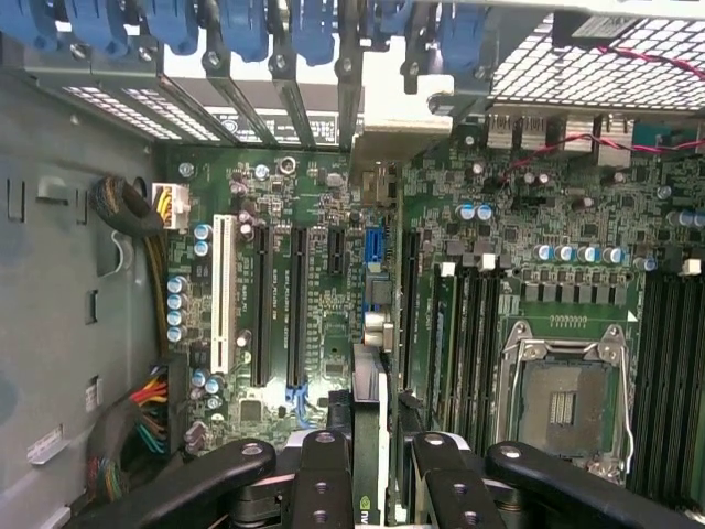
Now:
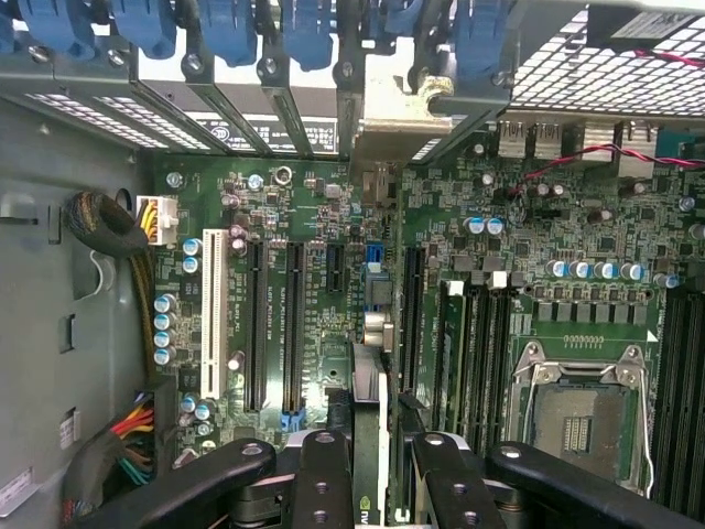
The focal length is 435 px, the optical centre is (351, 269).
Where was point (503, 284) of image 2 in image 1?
[492, 266]
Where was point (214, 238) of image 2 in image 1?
[223, 223]
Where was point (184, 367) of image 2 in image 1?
[195, 345]
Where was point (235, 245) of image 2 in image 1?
[243, 230]
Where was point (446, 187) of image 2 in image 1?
[439, 177]
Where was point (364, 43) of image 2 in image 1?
[361, 42]
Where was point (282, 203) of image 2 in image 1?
[286, 191]
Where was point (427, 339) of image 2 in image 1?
[422, 319]
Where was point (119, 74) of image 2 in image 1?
[147, 69]
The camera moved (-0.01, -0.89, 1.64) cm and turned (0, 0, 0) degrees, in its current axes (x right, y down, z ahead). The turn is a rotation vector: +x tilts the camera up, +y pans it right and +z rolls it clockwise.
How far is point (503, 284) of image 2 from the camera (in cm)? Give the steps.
Match in image 1: (492, 266)
Lens distortion: small
Without the rotation = (492, 266) rotated by (0, 0, 0) degrees = (492, 266)
Parallax in y = 266 - 284 = -18 px
Pixels from centre = 266 - 269 = -3 px
Depth = (focal length * move down - pixels from centre * move ahead) / parallax = (435 * (-0.89) - (-3) * 1.64) / (-18) = (-387.15 - (-4.92)) / (-18) = -382.23 / (-18) = 21.2 cm
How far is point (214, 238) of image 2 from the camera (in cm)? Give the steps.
Match in image 1: (223, 223)
Lens distortion: small
Without the rotation = (223, 223) rotated by (0, 0, 0) degrees = (223, 223)
Parallax in y = 223 - 238 = -15 px
Pixels from centre = 223 - 269 = -46 px
Depth = (focal length * move down - pixels from centre * move ahead) / parallax = (435 * (-0.89) - (-46) * 1.64) / (-15) = (-387.15 - (-75.44)) / (-15) = -311.71 / (-15) = 20.8 cm
